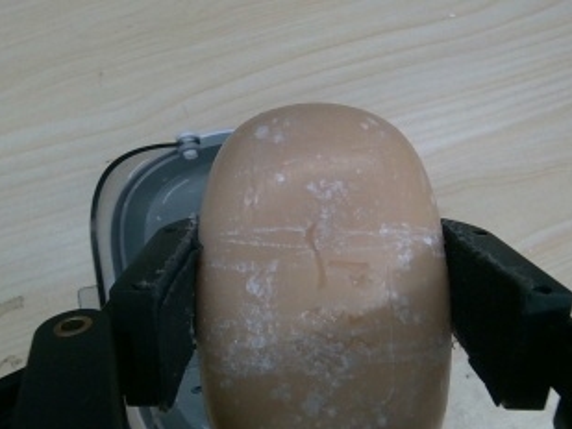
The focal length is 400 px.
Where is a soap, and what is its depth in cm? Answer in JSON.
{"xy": [324, 331], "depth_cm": 7.4}
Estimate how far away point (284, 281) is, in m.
0.077
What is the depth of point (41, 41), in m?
0.223
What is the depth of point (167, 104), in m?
0.217
